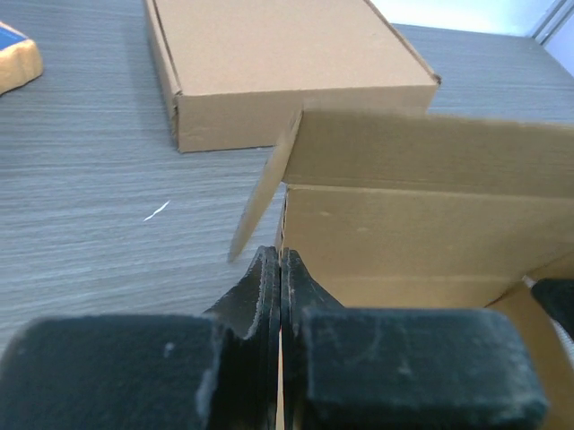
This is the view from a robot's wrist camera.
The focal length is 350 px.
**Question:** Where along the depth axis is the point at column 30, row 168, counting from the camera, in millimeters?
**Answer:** Looks like 268 mm.

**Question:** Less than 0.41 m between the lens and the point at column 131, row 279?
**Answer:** Yes

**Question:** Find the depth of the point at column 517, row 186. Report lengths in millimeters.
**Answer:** I'd say 147 mm.

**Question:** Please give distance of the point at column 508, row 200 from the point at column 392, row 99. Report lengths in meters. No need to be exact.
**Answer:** Best guess: 0.22 m.

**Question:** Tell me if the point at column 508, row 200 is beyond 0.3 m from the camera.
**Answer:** No

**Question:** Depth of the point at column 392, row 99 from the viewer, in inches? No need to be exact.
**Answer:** Its depth is about 14 in.

